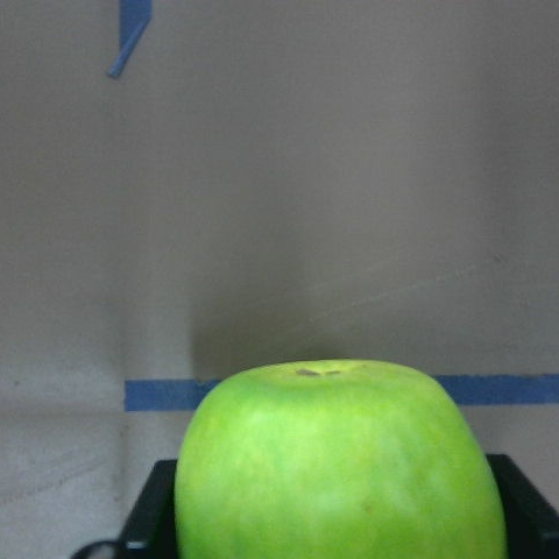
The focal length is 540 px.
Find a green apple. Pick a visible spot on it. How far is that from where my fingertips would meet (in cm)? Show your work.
Where the fingertips would meet: pixel (328, 474), depth ≈ 16.0 cm
Green apple: pixel (338, 465), depth ≈ 11.4 cm
Ahead = object depth - fingertip depth = 11.4 - 16.0 = -4.6 cm
Right of the fingertips ≈ -0.1 cm
Down from the fingertips ≈ -1.9 cm
Distance = √(ahead² + right² + down²) = √((-4.6)² + (-0.1)² + (-1.9)²) = 5.0 cm
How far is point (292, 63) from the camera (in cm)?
16.9
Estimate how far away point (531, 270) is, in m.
0.17
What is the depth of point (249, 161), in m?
0.17
